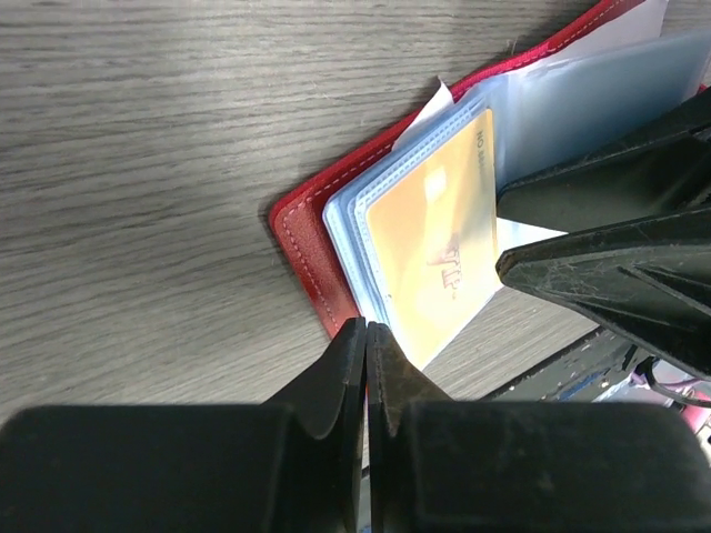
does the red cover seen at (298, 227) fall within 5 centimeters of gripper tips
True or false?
True.

